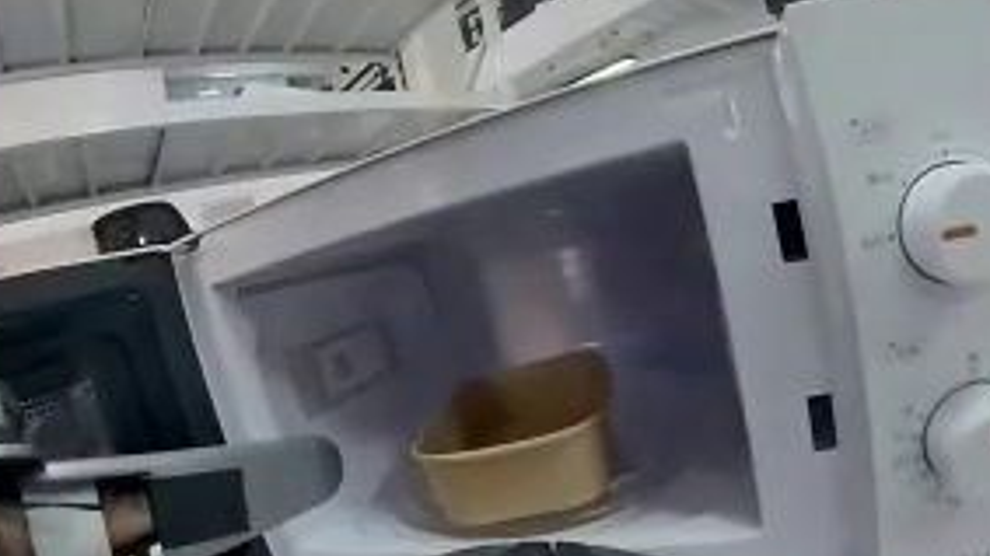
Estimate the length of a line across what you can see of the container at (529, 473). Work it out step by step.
Physical span: about 10.0 cm
Edge pixels: (425, 471), (608, 421)
Apparent span = sqrt((608 - 425)^2 + (471 - 421)^2) = 190 px
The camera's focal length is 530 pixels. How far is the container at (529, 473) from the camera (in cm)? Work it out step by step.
Depth = focal length * physical span / apparent span = 530 * 10.0 / 190 = 27.9 cm
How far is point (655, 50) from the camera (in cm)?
466.3
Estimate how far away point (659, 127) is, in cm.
19.8
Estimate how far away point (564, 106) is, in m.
0.21
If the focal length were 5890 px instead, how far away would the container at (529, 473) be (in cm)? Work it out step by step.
Depth = focal length * physical span / apparent span = 5890 * 10.0 / 190 = 310.0 cm
